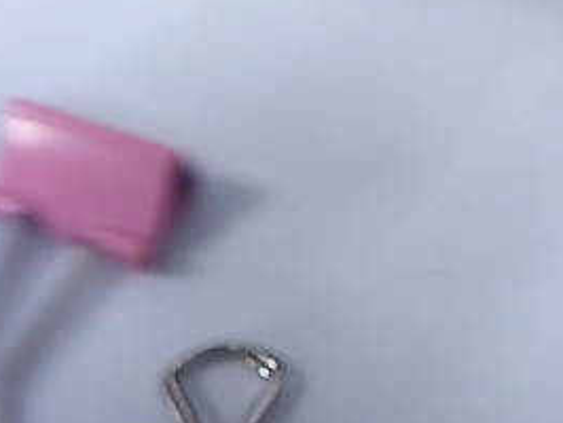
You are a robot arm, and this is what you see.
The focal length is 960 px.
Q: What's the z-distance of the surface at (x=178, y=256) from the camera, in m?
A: Roughly 0.131 m.
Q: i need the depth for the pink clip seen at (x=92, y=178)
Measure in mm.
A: Maybe 128 mm.
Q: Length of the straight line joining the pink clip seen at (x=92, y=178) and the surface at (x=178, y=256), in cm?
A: roughly 1.6 cm
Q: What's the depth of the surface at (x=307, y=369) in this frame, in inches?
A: I'd say 4.8 in.
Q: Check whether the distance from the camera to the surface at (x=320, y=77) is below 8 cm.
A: no
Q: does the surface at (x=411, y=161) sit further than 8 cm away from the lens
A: yes
